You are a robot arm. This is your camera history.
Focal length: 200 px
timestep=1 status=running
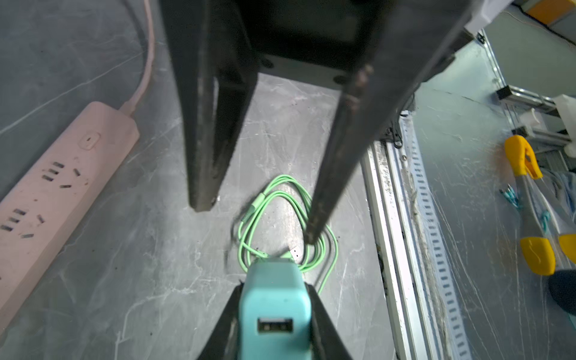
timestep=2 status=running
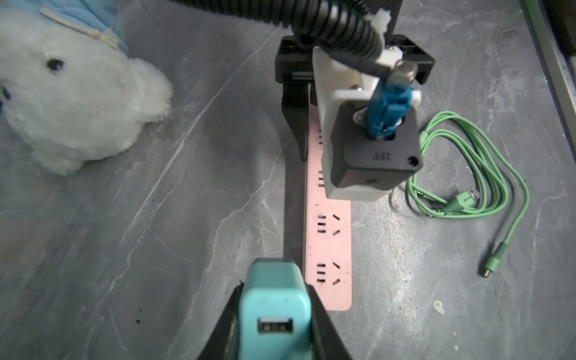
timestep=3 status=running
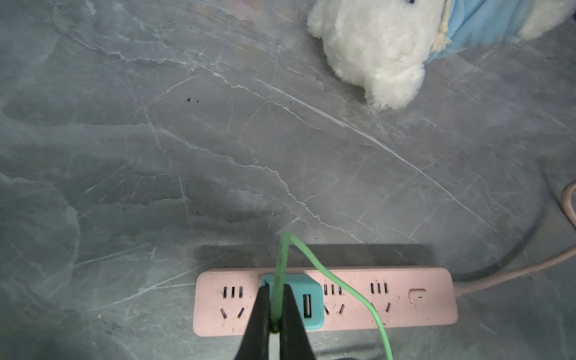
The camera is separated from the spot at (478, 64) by 29 centimetres.
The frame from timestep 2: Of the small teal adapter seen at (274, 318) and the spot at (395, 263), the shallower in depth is the small teal adapter seen at (274, 318).
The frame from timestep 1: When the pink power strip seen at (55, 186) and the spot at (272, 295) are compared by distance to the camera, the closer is the spot at (272, 295).
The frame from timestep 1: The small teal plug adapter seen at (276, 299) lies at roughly 7 centimetres from the camera.
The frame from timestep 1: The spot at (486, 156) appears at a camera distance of 46 centimetres.
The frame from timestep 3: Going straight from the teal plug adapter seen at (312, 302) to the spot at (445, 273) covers 14 centimetres.
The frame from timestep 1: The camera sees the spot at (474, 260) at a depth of 36 centimetres.
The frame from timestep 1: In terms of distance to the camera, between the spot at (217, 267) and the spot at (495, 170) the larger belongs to the spot at (495, 170).
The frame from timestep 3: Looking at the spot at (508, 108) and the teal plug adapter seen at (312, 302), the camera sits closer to the teal plug adapter seen at (312, 302).
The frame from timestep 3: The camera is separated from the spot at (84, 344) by 16 centimetres.
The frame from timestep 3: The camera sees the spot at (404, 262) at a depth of 21 centimetres.
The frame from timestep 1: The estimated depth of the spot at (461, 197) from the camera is 39 centimetres.
